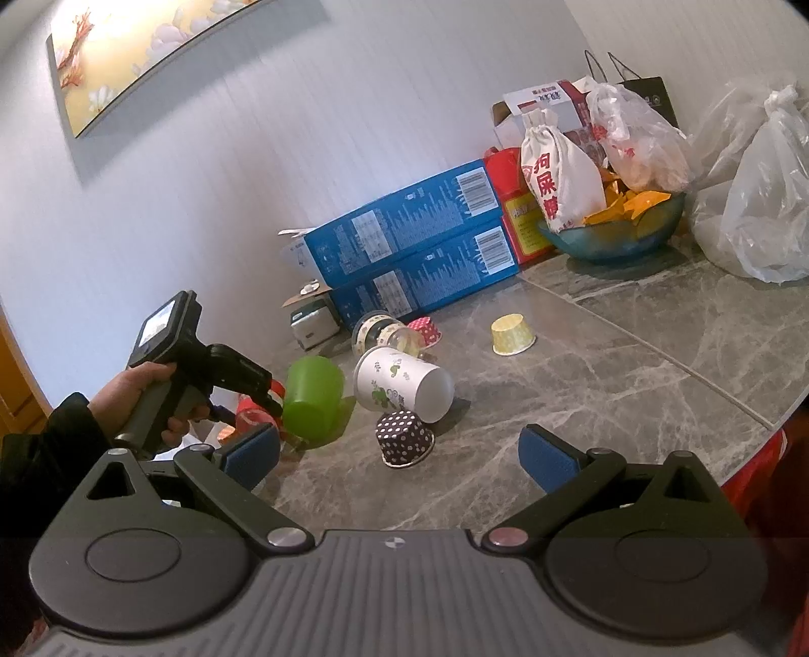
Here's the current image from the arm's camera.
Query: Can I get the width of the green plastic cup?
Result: 6.4 centimeters
